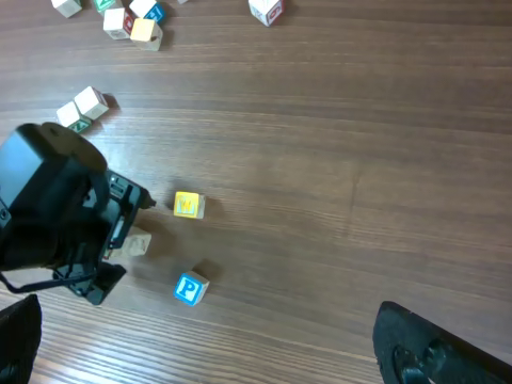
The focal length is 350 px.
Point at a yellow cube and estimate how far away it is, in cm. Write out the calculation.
Location: (188, 207)
Opposite edges: (175, 203), (204, 206)
Apparent size = sqrt((204 - 175)**2 + (206 - 203)**2) = 29 px
Real size ~ 3.5 cm
Depth = focal length * real size / apparent size = 350 * 3.5 / 29 = 42.2 cm
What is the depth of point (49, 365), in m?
0.492
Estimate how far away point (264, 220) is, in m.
0.426
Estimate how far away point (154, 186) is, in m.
0.472
